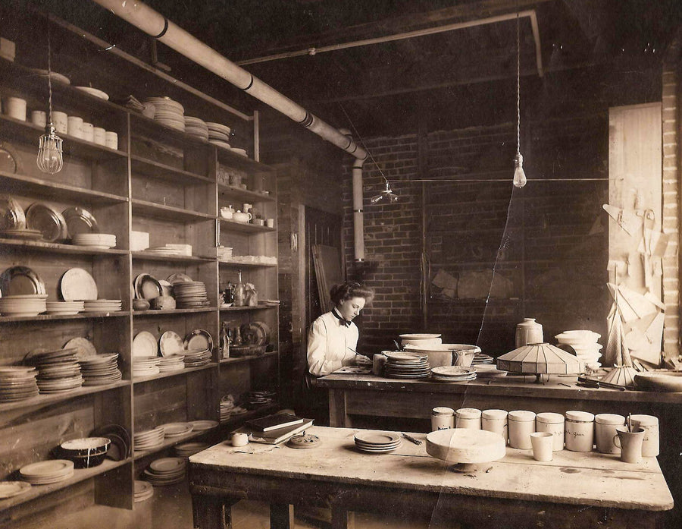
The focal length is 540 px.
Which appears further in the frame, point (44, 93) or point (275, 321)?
point (275, 321)

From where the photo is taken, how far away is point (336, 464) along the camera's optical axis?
7.38ft

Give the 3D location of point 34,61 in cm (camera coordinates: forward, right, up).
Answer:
(352, -199, 132)

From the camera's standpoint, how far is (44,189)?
11.2ft

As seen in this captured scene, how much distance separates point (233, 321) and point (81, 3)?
9.97ft

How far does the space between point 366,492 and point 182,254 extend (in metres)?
2.75

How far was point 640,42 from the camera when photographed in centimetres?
429

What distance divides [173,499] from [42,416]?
3.66 feet

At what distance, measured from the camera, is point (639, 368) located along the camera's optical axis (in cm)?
372

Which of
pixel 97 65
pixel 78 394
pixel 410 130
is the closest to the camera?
pixel 78 394

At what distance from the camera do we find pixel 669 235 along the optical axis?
3926 millimetres

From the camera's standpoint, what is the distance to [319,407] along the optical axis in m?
5.81

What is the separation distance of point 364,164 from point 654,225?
11.8 ft

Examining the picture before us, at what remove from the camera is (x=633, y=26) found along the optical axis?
4230mm

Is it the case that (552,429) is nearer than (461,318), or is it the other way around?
(552,429)

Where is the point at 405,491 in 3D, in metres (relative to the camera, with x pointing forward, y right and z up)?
(2.06, 0.25, -0.86)

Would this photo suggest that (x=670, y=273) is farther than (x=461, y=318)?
No

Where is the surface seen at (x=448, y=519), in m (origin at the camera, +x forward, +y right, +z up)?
(2.01, 0.40, -0.95)

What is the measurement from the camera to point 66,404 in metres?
3.71

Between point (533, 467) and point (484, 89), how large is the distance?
14.0 ft

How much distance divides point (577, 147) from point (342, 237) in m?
2.91

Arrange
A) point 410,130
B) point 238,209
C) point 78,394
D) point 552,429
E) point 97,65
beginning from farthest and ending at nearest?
point 410,130 > point 238,209 > point 97,65 > point 78,394 > point 552,429

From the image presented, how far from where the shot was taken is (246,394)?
5.56 metres
